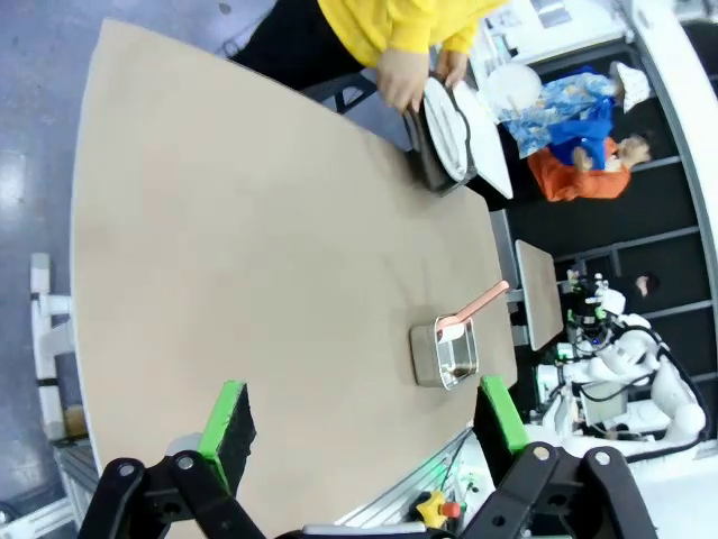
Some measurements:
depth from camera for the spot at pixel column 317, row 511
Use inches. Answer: 16.9
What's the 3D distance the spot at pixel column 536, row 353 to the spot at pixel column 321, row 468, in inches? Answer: 76.6
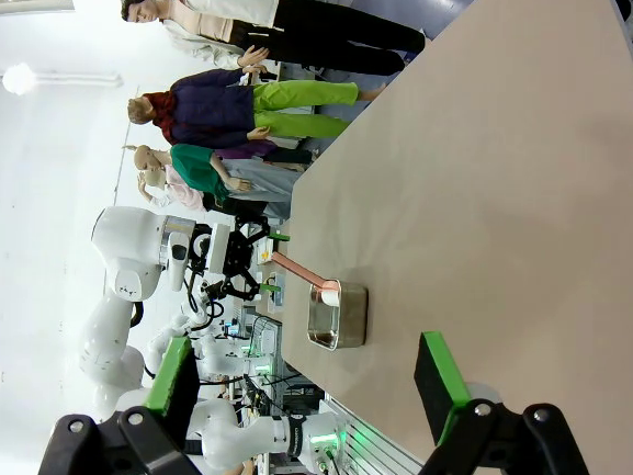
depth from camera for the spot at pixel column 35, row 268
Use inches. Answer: 145.8
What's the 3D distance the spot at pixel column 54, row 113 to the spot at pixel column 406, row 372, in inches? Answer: 190.9
